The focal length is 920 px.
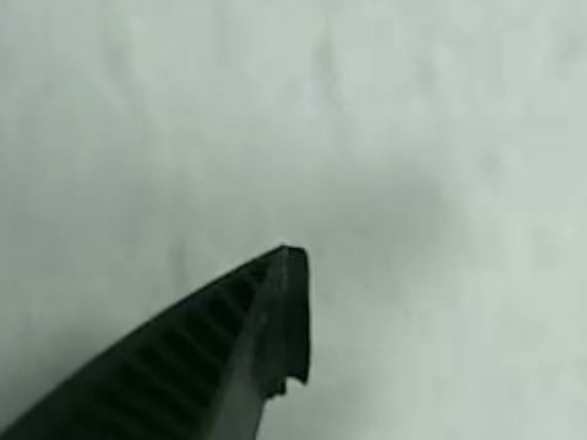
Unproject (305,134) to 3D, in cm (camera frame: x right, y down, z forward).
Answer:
(0.2, -1.5, 16.2)

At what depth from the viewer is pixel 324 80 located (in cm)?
16.4

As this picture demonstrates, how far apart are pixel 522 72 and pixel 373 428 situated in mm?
71

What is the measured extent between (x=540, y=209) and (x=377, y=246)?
0.031 metres

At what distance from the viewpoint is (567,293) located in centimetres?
16.1

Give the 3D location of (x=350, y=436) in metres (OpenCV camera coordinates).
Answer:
(0.009, 0.035, 0.152)

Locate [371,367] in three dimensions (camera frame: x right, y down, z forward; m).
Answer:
(0.013, 0.024, 0.155)

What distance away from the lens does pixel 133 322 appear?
15.1cm

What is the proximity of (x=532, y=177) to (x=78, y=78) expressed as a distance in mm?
82

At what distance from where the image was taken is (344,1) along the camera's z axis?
168 mm

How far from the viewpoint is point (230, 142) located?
0.160m

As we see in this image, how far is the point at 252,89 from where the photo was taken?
0.162 meters

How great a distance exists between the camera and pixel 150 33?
0.532ft

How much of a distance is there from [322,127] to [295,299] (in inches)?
1.89

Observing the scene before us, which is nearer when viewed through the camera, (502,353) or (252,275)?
(252,275)

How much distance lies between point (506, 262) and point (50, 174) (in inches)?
3.11

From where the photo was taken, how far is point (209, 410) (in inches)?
3.80

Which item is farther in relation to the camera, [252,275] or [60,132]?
[60,132]

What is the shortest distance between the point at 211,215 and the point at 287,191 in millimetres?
14

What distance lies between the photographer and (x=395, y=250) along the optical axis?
159 millimetres
